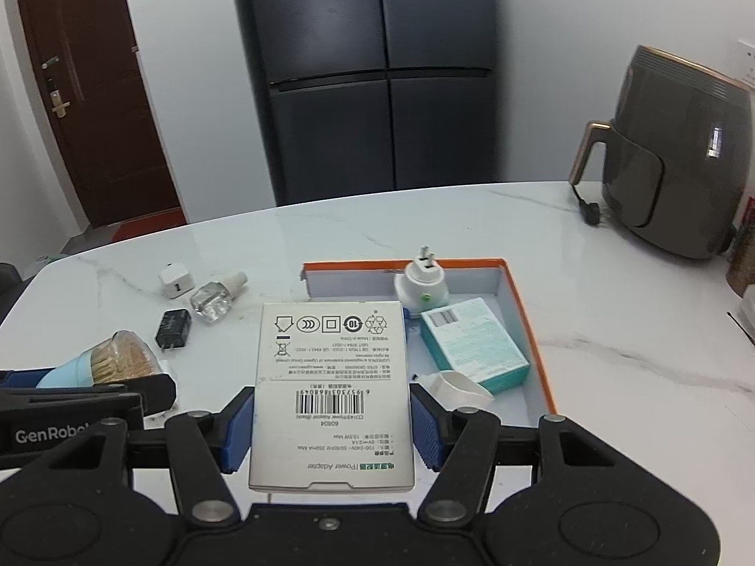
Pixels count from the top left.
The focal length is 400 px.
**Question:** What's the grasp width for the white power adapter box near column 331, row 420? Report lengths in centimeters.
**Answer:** 5.1 centimetres

